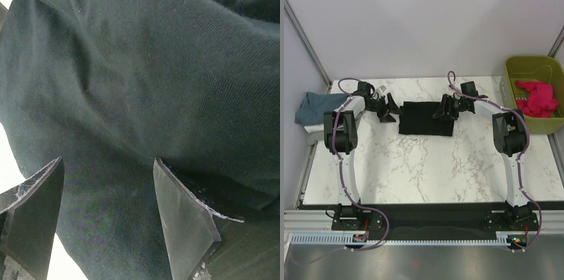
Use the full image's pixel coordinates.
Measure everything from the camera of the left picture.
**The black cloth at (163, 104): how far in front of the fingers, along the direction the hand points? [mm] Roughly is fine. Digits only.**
8

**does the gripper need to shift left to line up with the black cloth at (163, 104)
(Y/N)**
N

